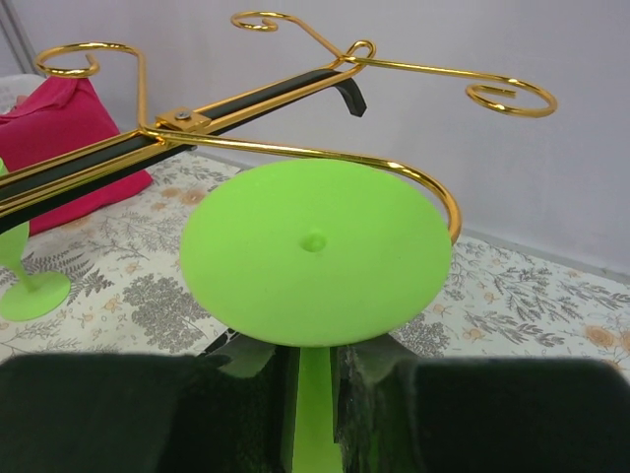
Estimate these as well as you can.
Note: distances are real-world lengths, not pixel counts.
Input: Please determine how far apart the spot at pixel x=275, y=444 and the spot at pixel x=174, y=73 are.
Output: 72.0 cm.
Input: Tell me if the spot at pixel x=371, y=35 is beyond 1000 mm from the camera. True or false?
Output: False.
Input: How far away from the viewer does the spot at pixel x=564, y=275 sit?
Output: 49.6 cm.
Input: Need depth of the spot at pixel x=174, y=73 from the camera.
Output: 66.2 cm.
